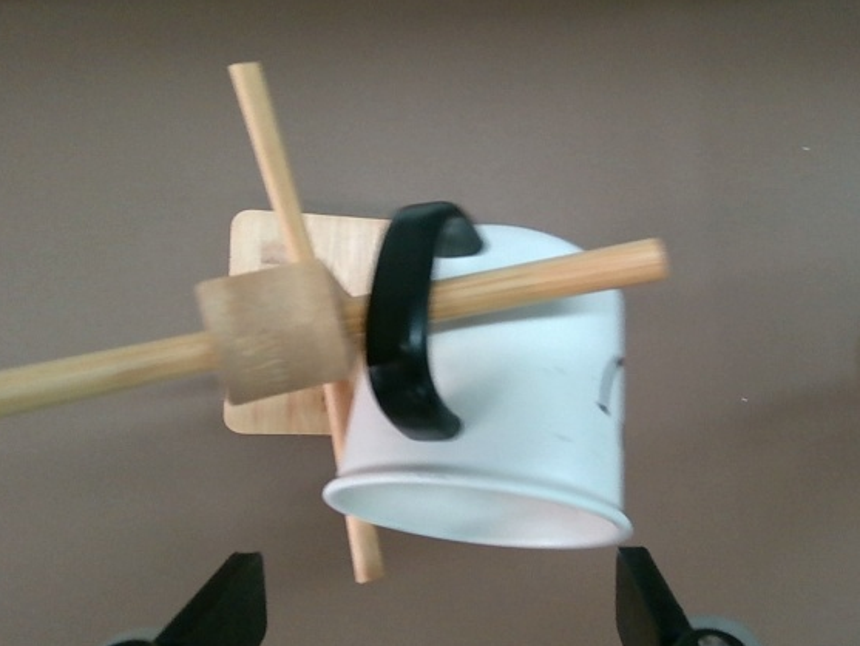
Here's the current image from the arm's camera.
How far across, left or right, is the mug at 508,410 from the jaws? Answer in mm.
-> right 17 millimetres
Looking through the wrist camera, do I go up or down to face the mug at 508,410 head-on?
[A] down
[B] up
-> B
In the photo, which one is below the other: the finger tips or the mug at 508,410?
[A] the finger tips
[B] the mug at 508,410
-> A
